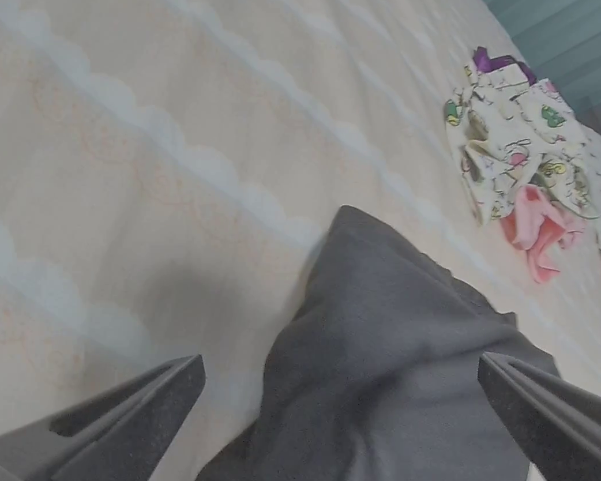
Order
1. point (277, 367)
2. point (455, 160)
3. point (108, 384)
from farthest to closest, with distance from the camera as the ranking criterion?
1. point (455, 160)
2. point (277, 367)
3. point (108, 384)

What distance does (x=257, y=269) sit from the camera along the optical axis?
135mm

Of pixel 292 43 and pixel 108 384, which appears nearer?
pixel 108 384

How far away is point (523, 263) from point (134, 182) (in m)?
0.38

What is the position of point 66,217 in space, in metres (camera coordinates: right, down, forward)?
(-0.089, -0.007, 0.099)

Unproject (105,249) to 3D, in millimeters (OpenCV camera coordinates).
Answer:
(-74, 4, 105)

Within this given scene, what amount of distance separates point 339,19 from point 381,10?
0.10m

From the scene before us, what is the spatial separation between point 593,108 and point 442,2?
1517 millimetres

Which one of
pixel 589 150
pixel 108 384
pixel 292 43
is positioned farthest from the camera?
pixel 589 150

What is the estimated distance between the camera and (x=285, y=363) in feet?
0.41

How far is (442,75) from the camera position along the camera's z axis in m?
0.29

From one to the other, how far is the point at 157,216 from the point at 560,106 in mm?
569

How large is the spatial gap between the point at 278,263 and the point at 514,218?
0.882 feet

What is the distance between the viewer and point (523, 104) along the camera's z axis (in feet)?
1.12

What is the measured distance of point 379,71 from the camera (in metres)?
0.22

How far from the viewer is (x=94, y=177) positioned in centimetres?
10.6

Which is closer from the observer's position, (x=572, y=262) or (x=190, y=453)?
(x=190, y=453)

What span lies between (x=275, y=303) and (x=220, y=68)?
4.91 inches

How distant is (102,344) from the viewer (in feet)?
0.32

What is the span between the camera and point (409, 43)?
0.27 metres

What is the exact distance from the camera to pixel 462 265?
0.22m

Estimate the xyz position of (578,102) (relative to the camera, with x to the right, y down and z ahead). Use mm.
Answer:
(1561, -768, 1148)

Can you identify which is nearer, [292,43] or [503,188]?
[292,43]
